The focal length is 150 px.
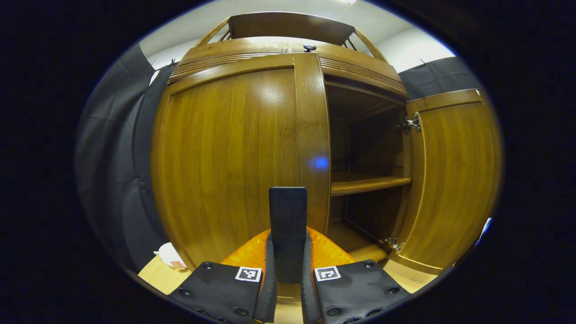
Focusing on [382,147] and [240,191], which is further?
[382,147]

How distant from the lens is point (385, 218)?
1.122 feet

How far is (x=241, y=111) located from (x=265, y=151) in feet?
0.211

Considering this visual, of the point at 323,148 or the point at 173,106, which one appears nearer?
the point at 323,148

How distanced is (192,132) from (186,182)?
81 millimetres

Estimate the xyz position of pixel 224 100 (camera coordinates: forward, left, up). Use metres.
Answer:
(0.159, 0.082, 0.096)

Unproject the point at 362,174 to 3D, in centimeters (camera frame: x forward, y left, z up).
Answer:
(43.0, -24.9, -3.7)

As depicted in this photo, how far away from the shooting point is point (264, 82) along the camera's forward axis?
152 mm

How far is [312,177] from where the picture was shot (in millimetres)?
144

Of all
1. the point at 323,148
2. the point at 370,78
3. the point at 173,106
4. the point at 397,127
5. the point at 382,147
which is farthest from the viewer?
the point at 382,147

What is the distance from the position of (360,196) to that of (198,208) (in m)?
0.548

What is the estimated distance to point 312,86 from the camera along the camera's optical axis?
0.467 ft

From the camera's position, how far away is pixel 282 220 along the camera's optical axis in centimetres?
10.4

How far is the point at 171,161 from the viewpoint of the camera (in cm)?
16.8

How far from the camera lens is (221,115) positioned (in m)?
0.161

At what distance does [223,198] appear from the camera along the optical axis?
16.2 centimetres

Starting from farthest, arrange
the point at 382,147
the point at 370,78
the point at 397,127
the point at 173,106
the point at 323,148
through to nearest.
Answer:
the point at 382,147, the point at 397,127, the point at 370,78, the point at 173,106, the point at 323,148

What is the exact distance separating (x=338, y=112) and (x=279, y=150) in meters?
0.383

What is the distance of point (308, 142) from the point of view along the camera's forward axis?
14.5 centimetres

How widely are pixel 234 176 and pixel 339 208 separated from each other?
60.0 centimetres

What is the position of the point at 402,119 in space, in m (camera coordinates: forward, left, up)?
(0.262, -0.296, 0.132)

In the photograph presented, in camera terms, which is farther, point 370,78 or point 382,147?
point 382,147

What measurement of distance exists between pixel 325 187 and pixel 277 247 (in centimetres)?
8.1
